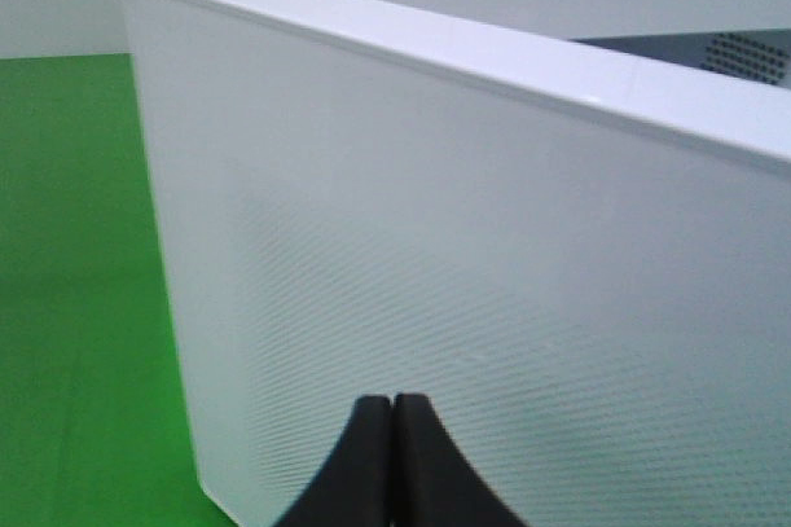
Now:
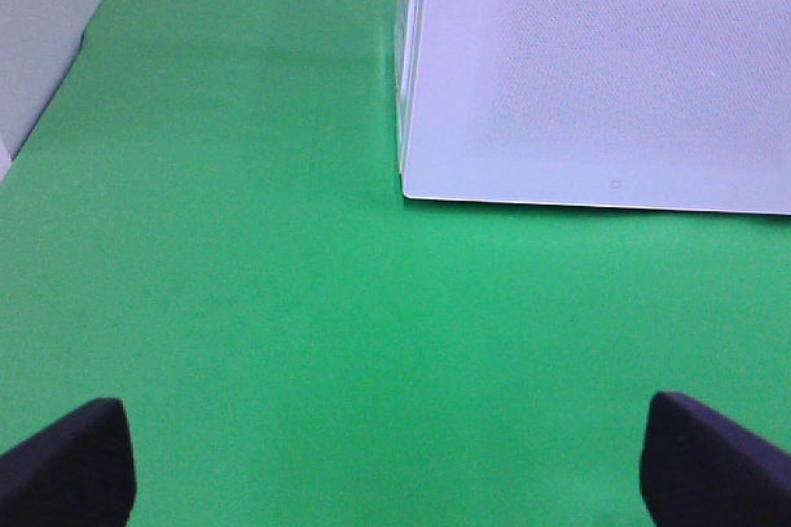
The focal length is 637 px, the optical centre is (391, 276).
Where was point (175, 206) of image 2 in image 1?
out of view
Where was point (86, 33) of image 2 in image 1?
out of view
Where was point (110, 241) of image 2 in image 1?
out of view
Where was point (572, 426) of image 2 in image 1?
out of view
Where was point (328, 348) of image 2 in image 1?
out of view
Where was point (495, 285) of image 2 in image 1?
out of view
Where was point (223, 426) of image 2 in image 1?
out of view
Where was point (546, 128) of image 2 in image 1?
hidden
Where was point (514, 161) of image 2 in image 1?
hidden
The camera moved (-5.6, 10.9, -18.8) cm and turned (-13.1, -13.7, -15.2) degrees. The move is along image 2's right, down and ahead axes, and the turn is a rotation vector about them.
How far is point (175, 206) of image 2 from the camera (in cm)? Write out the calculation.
Match in image 1: out of view, so can't triangulate
Depth by eye ≈ 52.7 cm
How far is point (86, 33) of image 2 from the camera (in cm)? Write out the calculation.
Match in image 1: out of view, so can't triangulate
Depth by eye ≈ 70.6 cm
